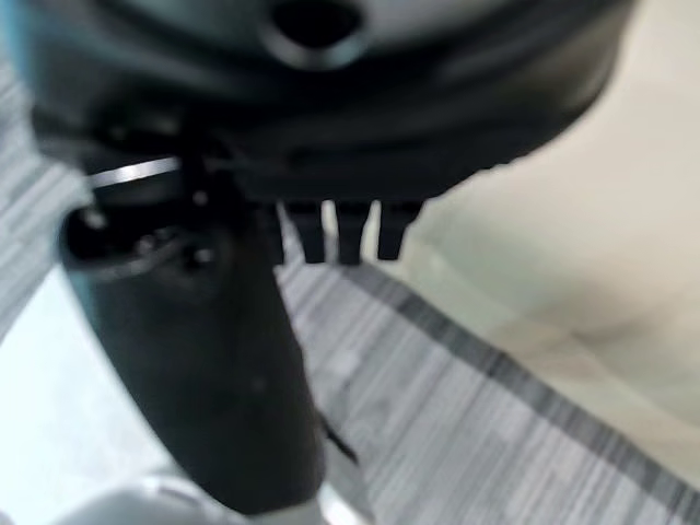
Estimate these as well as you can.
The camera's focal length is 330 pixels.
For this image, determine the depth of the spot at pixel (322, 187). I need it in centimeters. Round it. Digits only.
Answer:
7
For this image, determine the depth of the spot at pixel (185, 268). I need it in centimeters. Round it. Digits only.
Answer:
6
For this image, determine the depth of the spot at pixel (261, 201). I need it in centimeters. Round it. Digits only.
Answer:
7
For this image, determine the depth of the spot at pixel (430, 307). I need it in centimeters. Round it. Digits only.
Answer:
59
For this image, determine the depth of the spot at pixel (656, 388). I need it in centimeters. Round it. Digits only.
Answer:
30
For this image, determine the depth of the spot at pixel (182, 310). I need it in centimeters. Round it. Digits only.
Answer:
6
